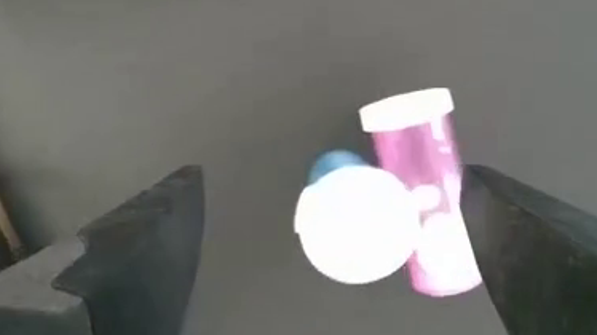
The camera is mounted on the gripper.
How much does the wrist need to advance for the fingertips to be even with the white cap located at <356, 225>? Approximately 0.005 m.
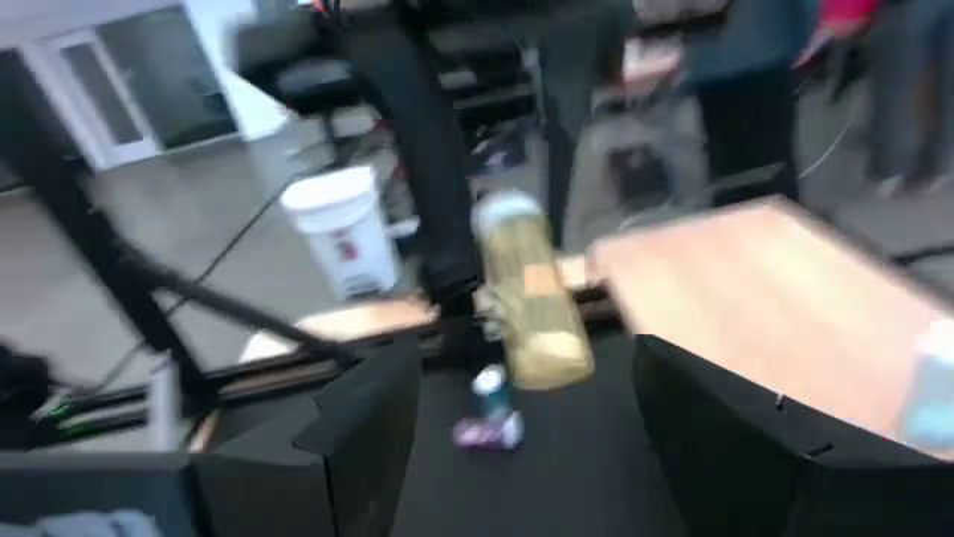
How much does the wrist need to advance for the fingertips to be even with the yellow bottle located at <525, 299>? Approximately 0.060 m.
